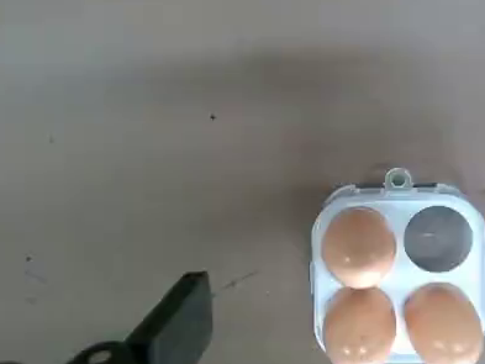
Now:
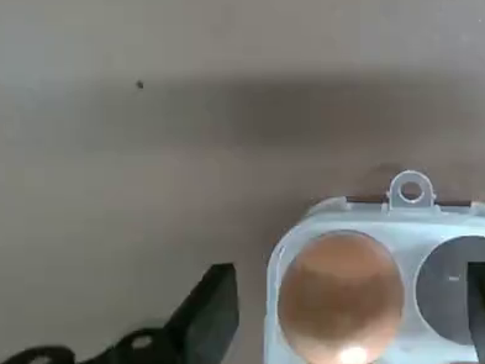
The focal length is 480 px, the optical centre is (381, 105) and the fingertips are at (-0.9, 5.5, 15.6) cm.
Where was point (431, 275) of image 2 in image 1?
[412, 232]
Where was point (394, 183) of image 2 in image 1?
[387, 176]
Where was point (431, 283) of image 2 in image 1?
[412, 236]
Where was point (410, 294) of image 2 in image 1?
[399, 244]
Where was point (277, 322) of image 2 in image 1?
[321, 263]
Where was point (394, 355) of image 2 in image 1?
[391, 280]
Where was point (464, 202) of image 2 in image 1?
[432, 184]
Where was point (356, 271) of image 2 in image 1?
[365, 232]
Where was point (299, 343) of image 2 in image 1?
[336, 273]
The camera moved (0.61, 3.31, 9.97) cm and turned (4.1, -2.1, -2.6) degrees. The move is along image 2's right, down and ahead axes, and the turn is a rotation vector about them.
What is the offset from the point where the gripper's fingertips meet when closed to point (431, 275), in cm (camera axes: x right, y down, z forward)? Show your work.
Same point in image 1: (412, 232)
Lens distortion: small
With the camera's turn undone = (412, 232) rotated by (-4.1, 2.1, 2.6) degrees = (424, 272)
Disparity in x = 424 - 431 = -7 px, too small to triangulate
Depth by eye ≈ 17.7 cm
Right of the camera = (x - centre x) * depth / focal length = (431 - 381) * 17.7 / 480 = 1.8 cm
Down from the camera = (y - centre y) * depth / focal length = (275 - 105) * 17.7 / 480 = 6.3 cm
Offset = (right, down, depth) - fingertips = (1.8, 6.3, 17.7) - (-0.9, 5.5, 15.6) = (2.7, 0.8, 2.1) cm
Between the fingers? no
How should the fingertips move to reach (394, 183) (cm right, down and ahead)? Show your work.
Same point in image 1: (387, 176)
Lens distortion: small
With the camera's turn undone = (387, 176) rotated by (-4.1, 2.1, 2.6) degrees = (401, 212)
Disparity in y = 212 - 183 = 29 px
Pixels from centre = 212 - 105 = 107 px
Depth = (focal length * move down - pixels from centre * move ahead) / disparity = (480 * 3.31 - 107 * 9.97) / 29 = (1588.8 - 1066.79) / 29 = 522.01 / 29 = 18.0 cm
Right of the camera = (x - centre x) * depth / focal length = (394 - 381) * 18.0 / 480 = 0.5 cm
Down from the camera = (y - centre y) * depth / focal length = (183 - 105) * 18.0 / 480 = 2.9 cm
Offset = (right, down, depth) - fingertips = (0.5, 2.9, 18.0) - (-0.9, 5.5, 15.6) = (1.4, -2.6, 2.4) cm
Between the fingers? no
